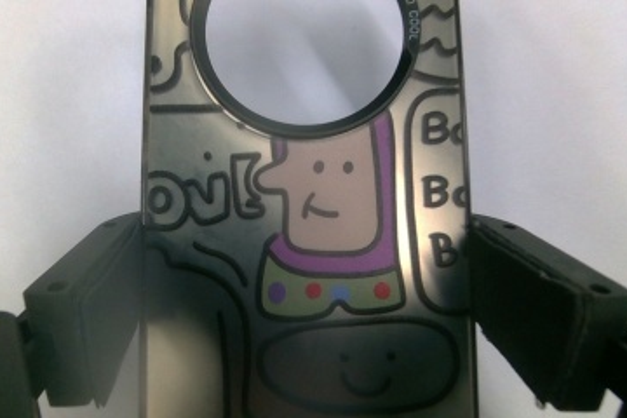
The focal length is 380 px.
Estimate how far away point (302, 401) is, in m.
0.07
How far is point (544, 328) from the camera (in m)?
0.06
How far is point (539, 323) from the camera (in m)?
0.07
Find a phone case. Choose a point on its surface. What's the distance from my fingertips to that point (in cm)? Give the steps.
Where the fingertips would meet: at (297, 230), depth ≈ 11.2 cm
Phone case: at (307, 323), depth ≈ 7.5 cm
Forward = object depth − fingertip depth = 7.5 − 11.2 = -3.7 cm
Right of the fingertips ≈ -0.1 cm
Down from the fingertips ≈ 1.6 cm
Straight-line distance = √(forward² + right² + down²) = √((-3.7)² + (-0.1)² + 1.6²) = 4.0 cm
